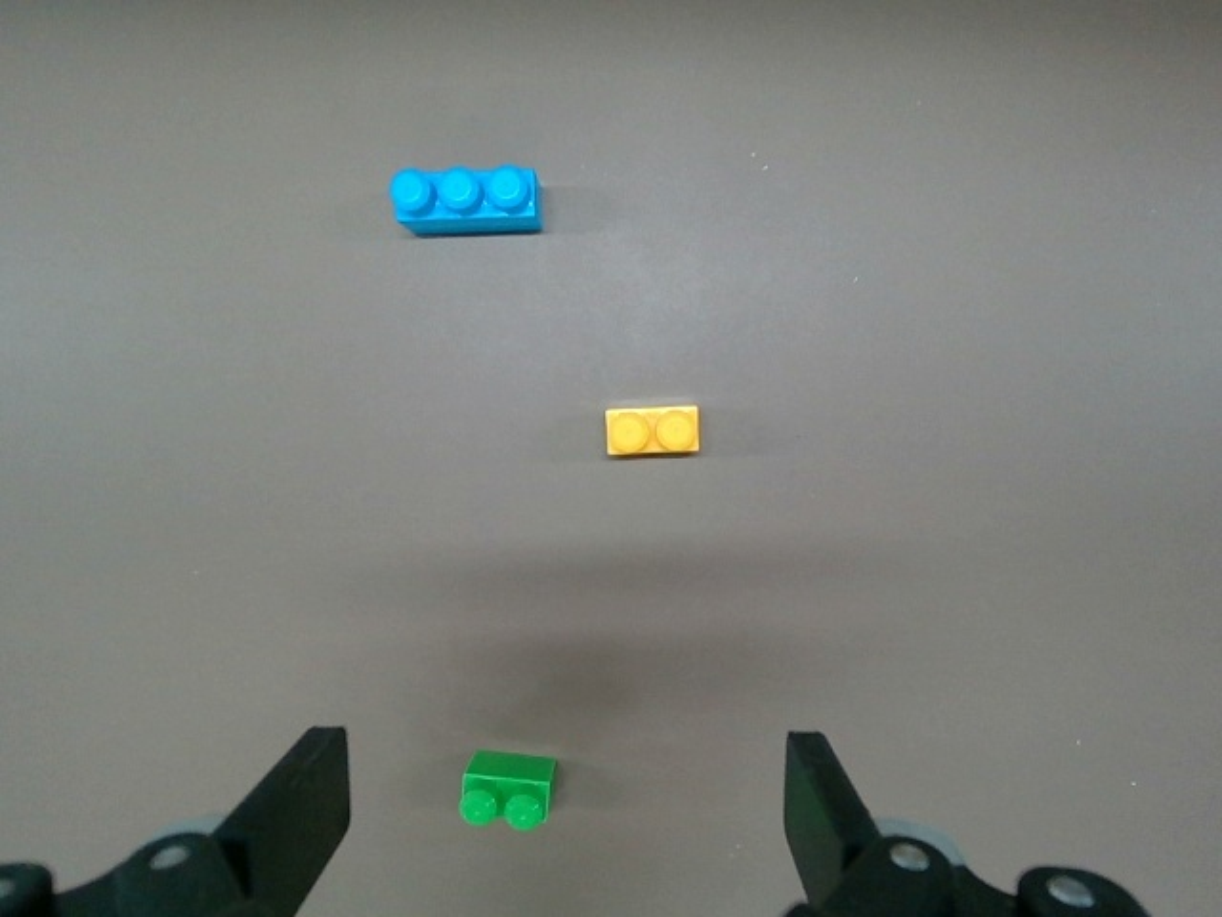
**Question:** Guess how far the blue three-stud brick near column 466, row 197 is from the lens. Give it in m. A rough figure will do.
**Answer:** about 0.48 m

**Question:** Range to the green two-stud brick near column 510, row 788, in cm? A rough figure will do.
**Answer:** about 53 cm

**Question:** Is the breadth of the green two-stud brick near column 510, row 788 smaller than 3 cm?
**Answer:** no

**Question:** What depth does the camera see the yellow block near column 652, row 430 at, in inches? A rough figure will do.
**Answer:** about 20 in

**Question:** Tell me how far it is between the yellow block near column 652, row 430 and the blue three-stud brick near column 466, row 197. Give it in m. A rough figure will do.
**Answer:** about 0.20 m

